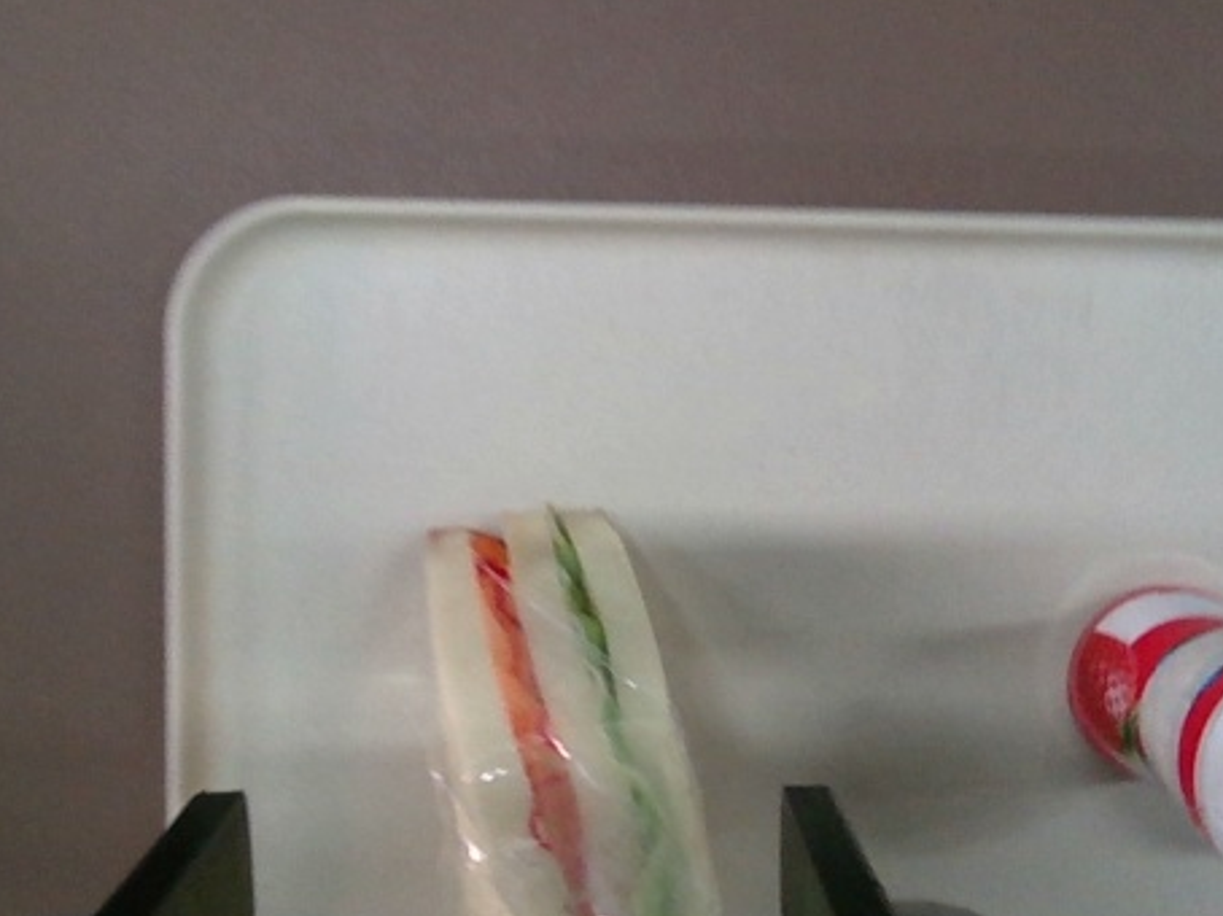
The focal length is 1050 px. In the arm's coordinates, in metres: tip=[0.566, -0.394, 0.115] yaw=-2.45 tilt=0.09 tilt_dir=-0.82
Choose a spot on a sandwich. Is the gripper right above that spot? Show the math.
Sandwich: at (564, 771)
Where the gripper would land: (529, 650)
Gap right in the image ≈ 0.008 m
Gap up in the image ≈ -0.021 m
Image right, in the arm's axes = (cos(yaw), sin(yaw)) = (cos(-2.45), sin(-2.45)) = (-0.770, -0.638)
Image up, in the arm's axes = (-sin(yaw), cos(yaw)) = (0.638, -0.770)
Move = gap right × image right + gap up × image up = 0.008 × (-0.770, -0.638) + (-0.021) × (0.638, -0.770) = (-0.020, 0.011) m
Target = tip + move = (0.566, -0.394) + (-0.020, 0.011) = (0.546, -0.383) m
Distance to move = √((-0.020)² + 0.011²) = 0.023 m
Lined up (within 0.02 m)? 0.023 ≥ 0.02, so no
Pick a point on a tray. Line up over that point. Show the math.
Tray: at (847, 391)
Where the gripper would land: (529, 650)
Gap right in the image ≈ 0.079 m
Gap up in the image ≈ 0.054 m
Image right, in the arm's axes = (cos(yaw), sin(yaw)) = (cos(-2.45), sin(-2.45)) = (-0.770, -0.638)
Image up, in the arm's axes = (-sin(yaw), cos(yaw)) = (0.638, -0.770)
Move = gap right × image right + gap up × image up = 0.079 × (-0.770, -0.638) + 0.054 × (0.638, -0.770) = (-0.026, -0.092) m
Target = tip + move = (0.566, -0.394) + (-0.026, -0.092) = (0.540, -0.486) m
Distance to move = √((-0.026)² + (-0.092)²) = 0.096 m
Lined up before the move (within 0.02 m)? 0.096 ≥ 0.02, so no
